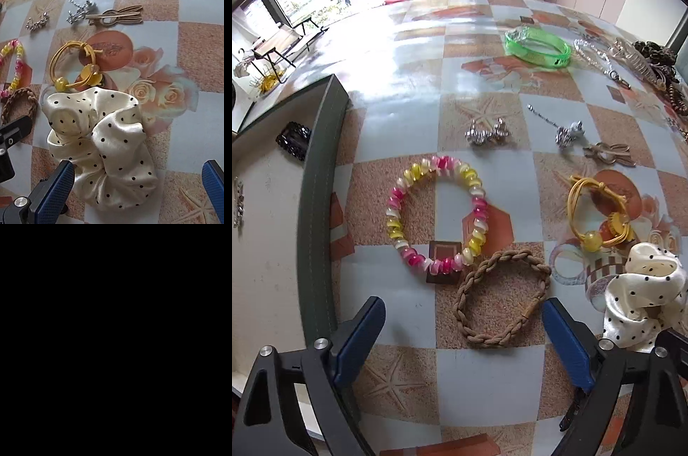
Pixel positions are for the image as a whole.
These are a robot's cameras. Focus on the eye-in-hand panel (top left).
Query: what is distance of point (x=47, y=207) to the camera
Reply in plain English.
Result: 7.8 centimeters.
Query: i need the depth for point (x=206, y=151)
Reply in plain English.
Result: I'd say 12.8 centimeters.
Query: Estimate the camera's range to point (x=135, y=105). Reply in plain English.
Result: The camera is 13.4 centimeters from point (x=135, y=105).
